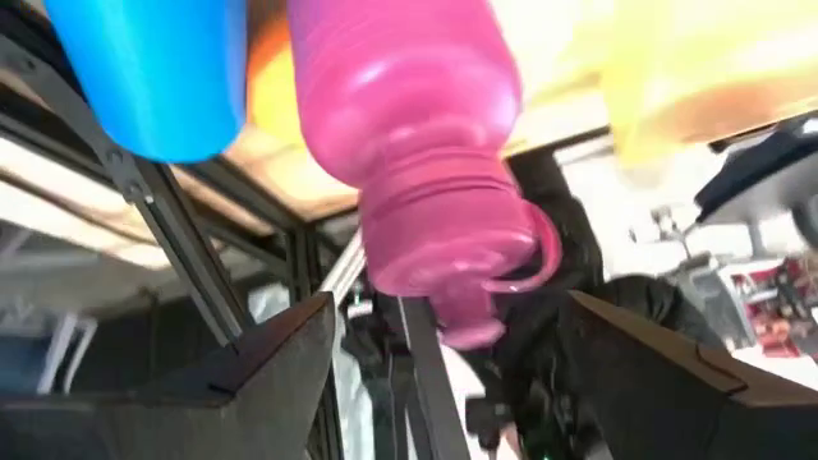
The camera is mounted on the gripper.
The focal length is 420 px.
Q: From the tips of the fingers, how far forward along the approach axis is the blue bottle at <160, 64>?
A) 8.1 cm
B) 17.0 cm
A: A
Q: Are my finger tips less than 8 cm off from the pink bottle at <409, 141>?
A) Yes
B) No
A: A
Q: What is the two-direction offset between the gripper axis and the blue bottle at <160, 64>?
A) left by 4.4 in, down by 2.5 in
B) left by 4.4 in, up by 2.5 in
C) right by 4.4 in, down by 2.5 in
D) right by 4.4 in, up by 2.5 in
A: B
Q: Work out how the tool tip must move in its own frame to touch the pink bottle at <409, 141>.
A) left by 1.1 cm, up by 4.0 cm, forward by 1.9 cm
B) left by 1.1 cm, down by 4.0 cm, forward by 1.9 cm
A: A
